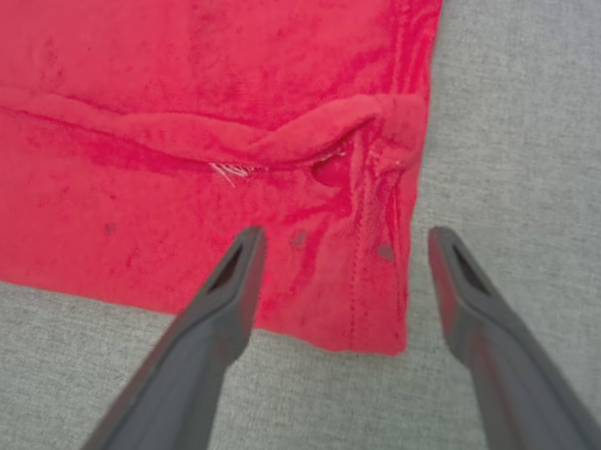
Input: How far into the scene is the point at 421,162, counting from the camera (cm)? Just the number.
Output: 16.4
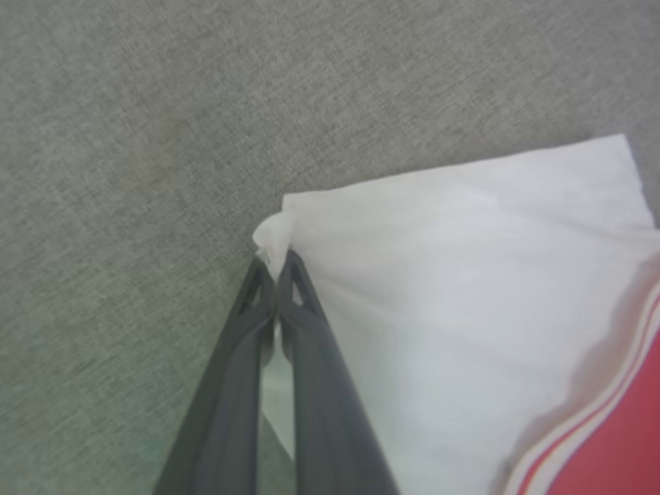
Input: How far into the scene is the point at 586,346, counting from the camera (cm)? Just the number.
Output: 11.8
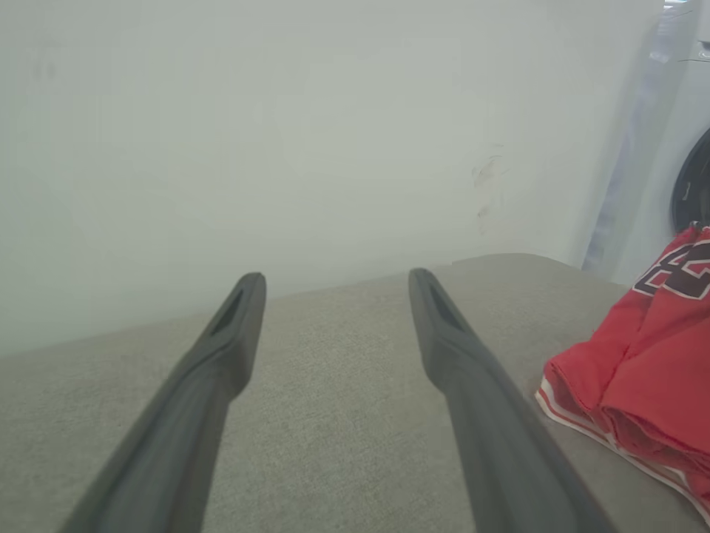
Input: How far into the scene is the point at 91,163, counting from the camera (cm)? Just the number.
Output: 43.3
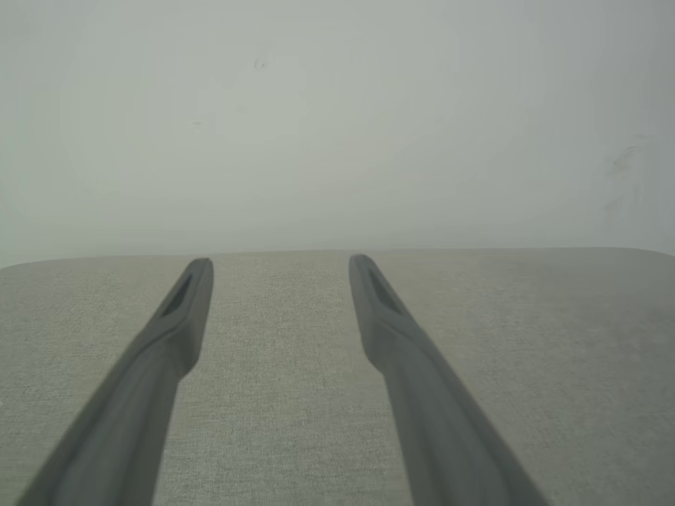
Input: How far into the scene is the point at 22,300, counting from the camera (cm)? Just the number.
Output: 33.8
